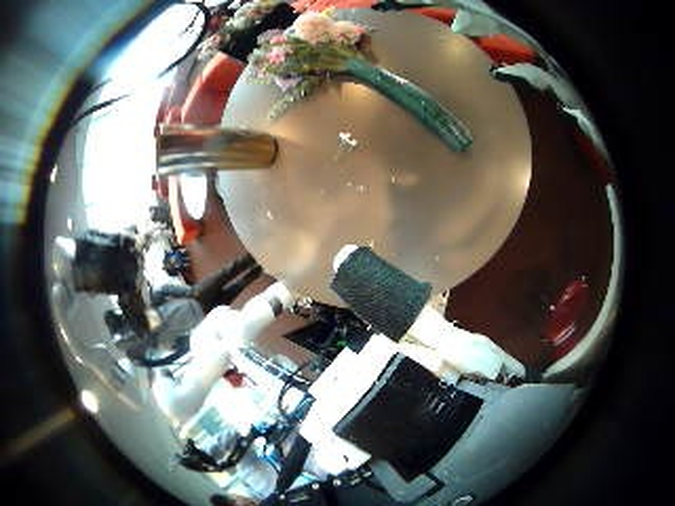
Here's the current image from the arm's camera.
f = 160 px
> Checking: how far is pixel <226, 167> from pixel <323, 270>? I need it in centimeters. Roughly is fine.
roughly 35cm
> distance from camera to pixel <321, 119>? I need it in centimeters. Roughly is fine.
roughly 28cm
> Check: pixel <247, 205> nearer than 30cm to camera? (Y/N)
N
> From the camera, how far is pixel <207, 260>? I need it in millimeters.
roughly 2717mm
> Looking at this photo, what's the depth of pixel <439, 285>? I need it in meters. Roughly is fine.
roughly 0.29m
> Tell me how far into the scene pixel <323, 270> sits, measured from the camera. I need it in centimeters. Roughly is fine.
roughly 42cm
